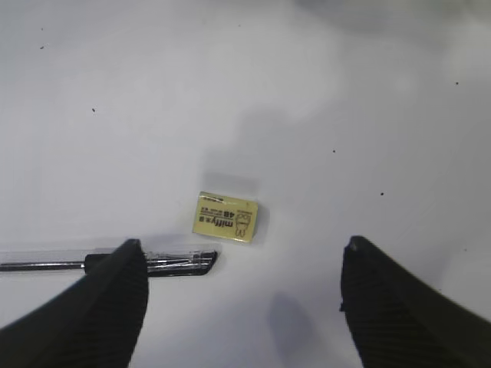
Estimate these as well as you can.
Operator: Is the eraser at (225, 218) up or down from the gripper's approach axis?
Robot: Down.
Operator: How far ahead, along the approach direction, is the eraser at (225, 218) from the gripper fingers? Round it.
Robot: 0.07 m.
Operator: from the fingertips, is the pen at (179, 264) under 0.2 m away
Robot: Yes.
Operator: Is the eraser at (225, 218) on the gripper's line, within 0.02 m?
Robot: No.
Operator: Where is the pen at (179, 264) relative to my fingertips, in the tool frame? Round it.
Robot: 0.03 m left; 0.06 m down; 0.06 m forward.
